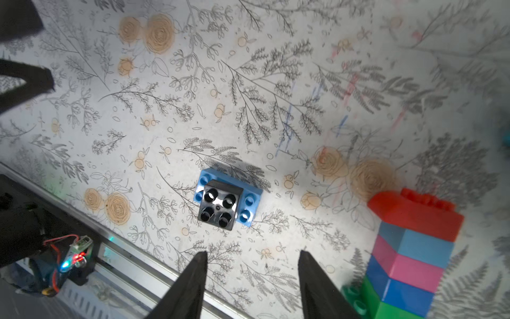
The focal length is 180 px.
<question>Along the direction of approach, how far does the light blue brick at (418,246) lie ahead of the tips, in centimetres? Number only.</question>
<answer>2.9</answer>
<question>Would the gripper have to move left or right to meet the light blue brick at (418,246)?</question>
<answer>right</answer>
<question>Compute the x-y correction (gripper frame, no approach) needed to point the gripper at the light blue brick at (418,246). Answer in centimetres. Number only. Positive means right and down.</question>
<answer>12.1, 2.4</answer>
